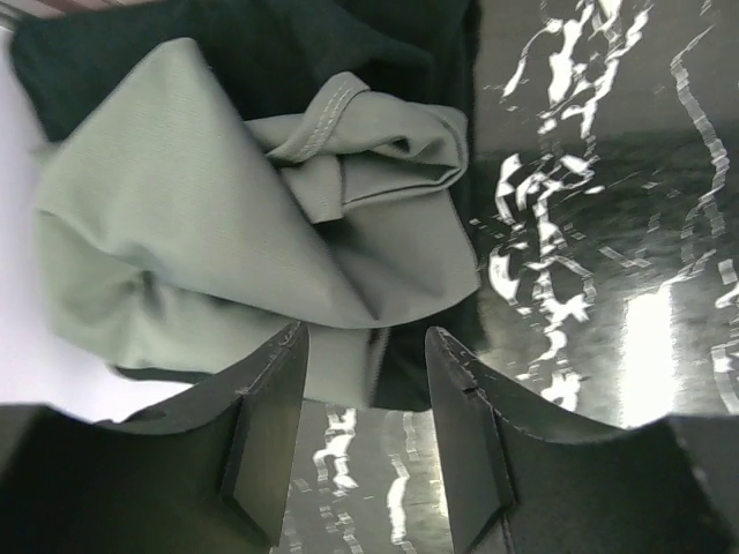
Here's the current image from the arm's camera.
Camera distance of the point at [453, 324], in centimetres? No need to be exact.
The z-distance from the camera to the point at [453, 324] is 25cm.

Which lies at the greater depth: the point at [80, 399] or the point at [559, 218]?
In terms of distance to the camera, between the point at [80, 399] and the point at [559, 218] the larger belongs to the point at [80, 399].

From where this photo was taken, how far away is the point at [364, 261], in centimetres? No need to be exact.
Relative to the camera, the point at [364, 261] sits at a depth of 19cm.

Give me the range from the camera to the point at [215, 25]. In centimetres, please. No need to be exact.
The estimated depth of the point at [215, 25] from the camera is 22cm.

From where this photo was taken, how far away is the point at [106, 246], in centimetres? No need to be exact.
From where the picture was taken, the point at [106, 246] is about 21cm away.

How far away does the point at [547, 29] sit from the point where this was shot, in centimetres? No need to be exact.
The camera depth at the point at [547, 29] is 23cm.

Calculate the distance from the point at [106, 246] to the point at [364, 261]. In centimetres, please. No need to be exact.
The point at [364, 261] lies at a distance from the point at [106, 246] of about 12cm.

